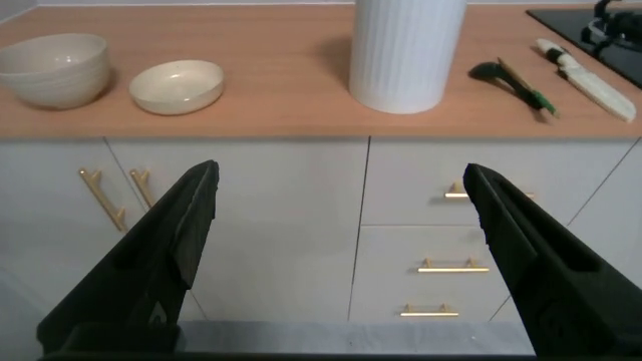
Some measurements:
How far off is the point at [405, 97] from whoever took this picture? [centimetres] Return JSON.
Answer: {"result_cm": 43.3}
Say the depth of the point at [177, 56]. [centimetres] Return JSON.
Answer: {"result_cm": 59.2}
The point at [425, 14] or the point at [603, 43]: which one is farther away from the camera? Return JSON.
Answer: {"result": "point at [603, 43]"}
camera to the point at [273, 205] distance pls
[centimetres] Return JSON.
Answer: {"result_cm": 57.2}
Pick the farther one: the point at [53, 66] or the point at [455, 292]. Return JSON.
Answer: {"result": "point at [455, 292]"}
